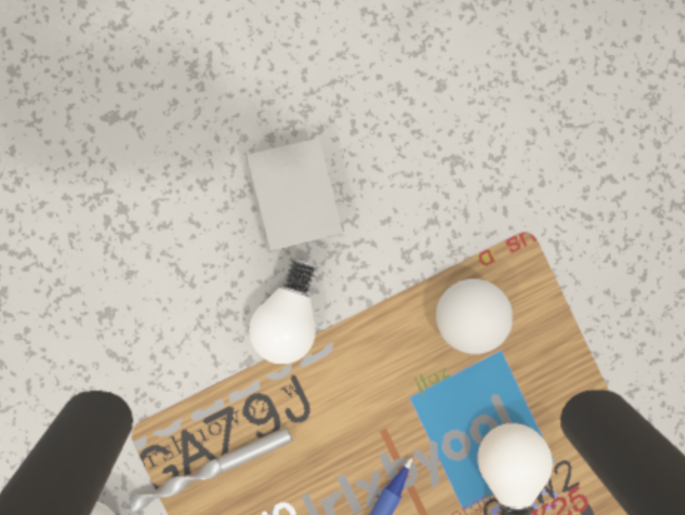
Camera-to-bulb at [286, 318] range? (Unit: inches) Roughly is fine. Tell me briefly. 14 inches.
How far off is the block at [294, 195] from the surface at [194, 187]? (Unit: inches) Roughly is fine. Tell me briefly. Roughly 2 inches in a straight line.
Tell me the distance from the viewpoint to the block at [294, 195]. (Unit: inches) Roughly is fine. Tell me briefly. Estimated at 14 inches.
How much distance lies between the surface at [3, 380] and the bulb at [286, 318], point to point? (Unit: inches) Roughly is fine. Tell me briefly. Roughly 6 inches.
